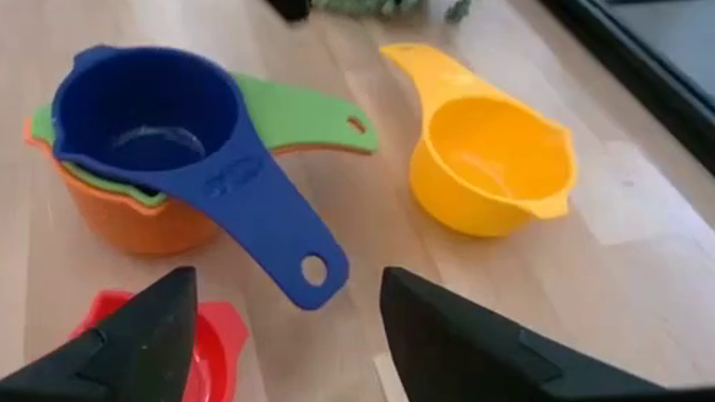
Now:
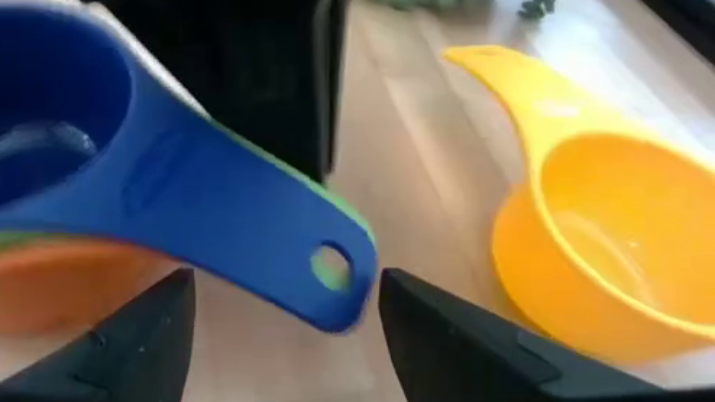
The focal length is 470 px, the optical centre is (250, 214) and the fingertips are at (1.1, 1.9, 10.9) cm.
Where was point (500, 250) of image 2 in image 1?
[411, 176]
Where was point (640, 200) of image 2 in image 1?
[500, 137]
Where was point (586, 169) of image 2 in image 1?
[466, 122]
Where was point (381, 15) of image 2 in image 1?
[340, 22]
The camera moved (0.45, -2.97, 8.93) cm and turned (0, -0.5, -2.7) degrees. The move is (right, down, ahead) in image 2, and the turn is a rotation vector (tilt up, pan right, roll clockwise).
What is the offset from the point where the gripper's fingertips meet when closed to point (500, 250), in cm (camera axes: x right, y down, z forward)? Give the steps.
In image 1: (411, 176)
Lens distortion: small
Corrected for the turn = (411, 176) rotated by (0, 0.5, 2.7) degrees = (417, 184)
Shift in x = 417 − 500 = -83 px
Pixels from centre = 417 − 250 = 167 px
Depth = (focal length × move right − pixels from centre × move ahead) / shift = (470 × 0.45 − 167 × 8.93) / (-83) = (211.5 − 1491.31) / (-83) = -1279.81 / (-83) = 15.4 cm
Right of the camera = (x − centre x) × depth / focal length = (500 − 250) × 15.4 / 470 = 8.2 cm
Down from the camera = (y − centre y) × depth / focal length = (250 − 214) × 15.4 / 470 = 1.2 cm
Offset = (right, down, depth) − fingertips = (8.2, 1.2, 15.4) − (1.1, 1.9, 10.9) = (7.1, -0.7, 4.5) cm
Between the fingers? no
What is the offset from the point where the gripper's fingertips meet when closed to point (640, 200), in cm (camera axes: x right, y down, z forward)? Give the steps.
In image 1: (500, 137)
Lens distortion: small
Corrected for the turn = (500, 137) rotated by (0, 0.5, 2.7) degrees = (509, 149)
Shift in x = 509 − 640 = -131 px
Pixels from centre = 509 − 250 = 259 px
Depth = (focal length × move right − pixels from centre × move ahead) / shift = (470 × 0.45 − 259 × 8.93) / (-131) = (211.5 − 2312.87) / (-131) = -2101.37 / (-131) = 16.0 cm
Right of the camera ≈ 13.5 cm
Down from the camera ≈ -0.5 cm
Offset = (right, down, depth) − fingertips = (13.5, -0.5, 16.0) − (1.1, 1.9, 10.9) = (12.4, -2.4, 5.1) cm
Between the fingers? no
